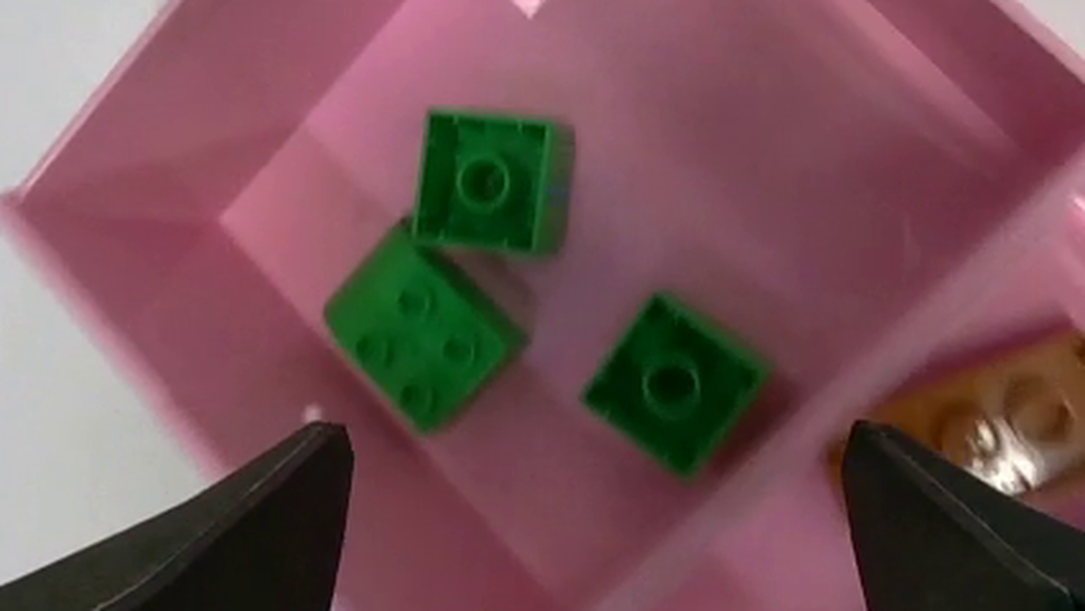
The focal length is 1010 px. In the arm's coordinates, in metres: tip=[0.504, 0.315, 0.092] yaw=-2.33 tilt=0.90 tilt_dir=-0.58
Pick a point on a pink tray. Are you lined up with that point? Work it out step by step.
Pink tray: at (161, 161)
Where the gripper would land if lowered straight down: (674, 405)
Offset right in the picture ≈ -0.119 m
Offset up in the picture ≈ 0.057 m
Picture right, in the arm's axes = (cos(yaw), sin(yaw)) = (cos(-2.33), sin(-2.33)) = (-0.688, -0.725)
Picture up, in the arm's axes = (-sin(yaw), cos(yaw)) = (0.725, -0.688)
Move = offset right · picture right + offset up · picture up = -0.119 · (-0.688, -0.725) + 0.057 · (0.725, -0.688) = (0.123, 0.047) m
New position = tip + move = (0.504, 0.315) + (0.123, 0.047) = (0.627, 0.362) m
Distance to move = √(0.123² + 0.047²) = 0.132 m
Lined up (within 0.02 m)? 0.132 ≥ 0.02, so no
